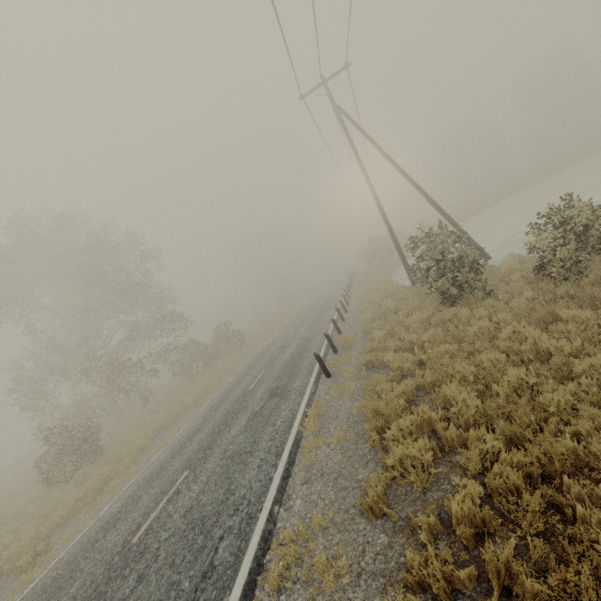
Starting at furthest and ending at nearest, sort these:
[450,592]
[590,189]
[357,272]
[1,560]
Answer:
[357,272] > [590,189] > [1,560] > [450,592]

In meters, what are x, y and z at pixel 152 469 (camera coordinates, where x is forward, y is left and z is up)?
(10.91, 5.37, -6.12)

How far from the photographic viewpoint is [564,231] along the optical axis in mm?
7848

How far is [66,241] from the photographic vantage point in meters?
24.5

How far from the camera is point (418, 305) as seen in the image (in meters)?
13.1

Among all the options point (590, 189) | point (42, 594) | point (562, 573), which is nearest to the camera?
point (562, 573)

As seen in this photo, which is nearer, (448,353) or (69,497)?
(448,353)

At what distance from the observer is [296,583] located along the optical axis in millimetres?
4184

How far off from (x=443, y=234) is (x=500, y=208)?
27.0m

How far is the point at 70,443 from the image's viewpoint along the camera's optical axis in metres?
17.2

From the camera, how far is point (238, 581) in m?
4.51

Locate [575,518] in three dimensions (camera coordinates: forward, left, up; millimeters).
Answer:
(3402, -3110, -2472)

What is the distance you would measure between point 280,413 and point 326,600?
231 inches

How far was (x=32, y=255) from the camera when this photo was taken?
22.7 metres

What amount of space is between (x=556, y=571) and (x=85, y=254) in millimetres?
26995

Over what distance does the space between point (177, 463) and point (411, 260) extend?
2688 cm

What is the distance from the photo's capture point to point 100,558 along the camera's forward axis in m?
6.93

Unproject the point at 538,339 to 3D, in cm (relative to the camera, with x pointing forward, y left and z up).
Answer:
(605, -480, -79)

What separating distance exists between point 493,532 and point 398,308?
11.0m

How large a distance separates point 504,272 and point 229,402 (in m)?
12.4

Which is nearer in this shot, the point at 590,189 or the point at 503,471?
the point at 503,471

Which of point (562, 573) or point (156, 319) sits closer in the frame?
point (562, 573)
